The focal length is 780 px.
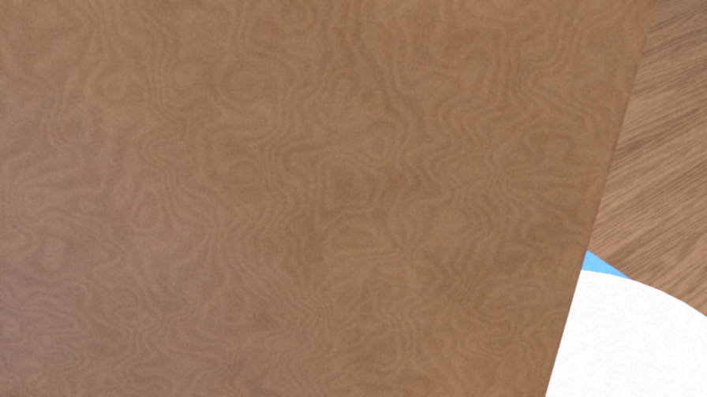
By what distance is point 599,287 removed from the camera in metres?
0.650

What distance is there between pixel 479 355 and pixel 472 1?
14.3 cm

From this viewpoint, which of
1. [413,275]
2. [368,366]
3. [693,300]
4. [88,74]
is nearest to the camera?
[88,74]

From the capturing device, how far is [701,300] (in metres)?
1.850

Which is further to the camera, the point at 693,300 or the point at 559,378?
the point at 693,300

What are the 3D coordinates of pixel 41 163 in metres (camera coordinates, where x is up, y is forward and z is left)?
(0.010, 0.232, 0.092)

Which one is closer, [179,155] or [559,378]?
[179,155]

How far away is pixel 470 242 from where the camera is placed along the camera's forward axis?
262 millimetres

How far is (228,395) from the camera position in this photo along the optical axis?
0.988 ft

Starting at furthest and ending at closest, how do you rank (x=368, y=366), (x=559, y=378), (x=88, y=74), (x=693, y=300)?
(x=693, y=300), (x=559, y=378), (x=368, y=366), (x=88, y=74)

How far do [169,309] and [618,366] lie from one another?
1.401ft

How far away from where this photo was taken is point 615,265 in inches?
76.41

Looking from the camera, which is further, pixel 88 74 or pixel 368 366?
pixel 368 366

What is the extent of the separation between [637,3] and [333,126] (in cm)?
9.1

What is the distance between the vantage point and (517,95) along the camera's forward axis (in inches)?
9.02

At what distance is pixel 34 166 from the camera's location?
23.3cm

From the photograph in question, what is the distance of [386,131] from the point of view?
9.20 inches

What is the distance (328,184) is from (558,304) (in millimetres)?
100

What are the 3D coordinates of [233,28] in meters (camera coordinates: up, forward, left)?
(0.046, 0.211, 0.032)

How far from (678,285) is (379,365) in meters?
1.777

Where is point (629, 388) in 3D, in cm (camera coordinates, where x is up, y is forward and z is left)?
(-14.0, 57.8, -20.3)

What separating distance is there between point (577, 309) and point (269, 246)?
0.439 m

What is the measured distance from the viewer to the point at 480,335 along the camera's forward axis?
0.290 meters
